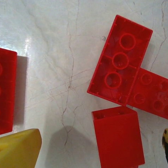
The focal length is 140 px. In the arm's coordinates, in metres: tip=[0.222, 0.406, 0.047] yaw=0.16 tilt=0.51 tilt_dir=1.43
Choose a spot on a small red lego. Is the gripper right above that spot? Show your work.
Small red lego: at (118, 137)
Spot straight below the gripper: (101, 135)
Offset right in the picture ≈ 0.012 m
Offset up in the picture ≈ -0.001 m
Picture right, in the arm's axes = (cos(yaw), sin(yaw)) = (cos(0.16), sin(0.16)) = (0.987, 0.159)
Picture up, in the arm's axes = (-sin(yaw), cos(yaw)) = (-0.159, 0.987)
Move = offset right × picture right + offset up × picture up = 0.012 × (0.987, 0.159) + (-0.001) × (-0.159, 0.987) = (0.012, 0.001) m
Goal = tip + move = (0.222, 0.406) + (0.012, 0.001) = (0.234, 0.407) m
Length of the move = √(0.012² + 0.001²) = 0.012 m
Lined up (within 0.02 m)? 0.012 < 0.02, so yes
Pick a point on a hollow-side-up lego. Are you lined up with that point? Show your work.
Hollow-side-up lego: at (119, 74)
Spot straight below the gripper: (101, 135)
Offset right in the picture ≈ 0.016 m
Offset up in the picture ≈ 0.043 m
Picture right, in the arm's axes = (cos(yaw), sin(yaw)) = (cos(0.16), sin(0.16)) = (0.987, 0.159)
Picture up, in the arm's axes = (-sin(yaw), cos(yaw)) = (-0.159, 0.987)
Move = offset right × picture right + offset up × picture up = 0.016 × (0.987, 0.159) + 0.043 × (-0.159, 0.987) = (0.009, 0.045) m
Goal = tip + move = (0.222, 0.406) + (0.009, 0.045) = (0.231, 0.451) m
Length of the move = √(0.009² + 0.045²) = 0.046 m
Lined up (within 0.02 m)? 0.046 ≥ 0.02, so no
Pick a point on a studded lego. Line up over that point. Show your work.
Studded lego: at (166, 100)
Spot straight below the gripper: (101, 135)
Offset right in the picture ≈ 0.055 m
Offset up in the picture ≈ 0.022 m
Picture right, in the arm's axes = (cos(yaw), sin(yaw)) = (cos(0.16), sin(0.16)) = (0.987, 0.159)
Picture up, in the arm's axes = (-sin(yaw), cos(yaw)) = (-0.159, 0.987)
Move = offset right × picture right + offset up × picture up = 0.055 × (0.987, 0.159) + 0.022 × (-0.159, 0.987) = (0.051, 0.030) m
Goal = tip + move = (0.222, 0.406) + (0.051, 0.030) = (0.273, 0.436) m
Length of the move = √(0.051² + 0.030²) = 0.059 m
Lined up to begin with (within 0.02 m)? 0.059 ≥ 0.02, so no
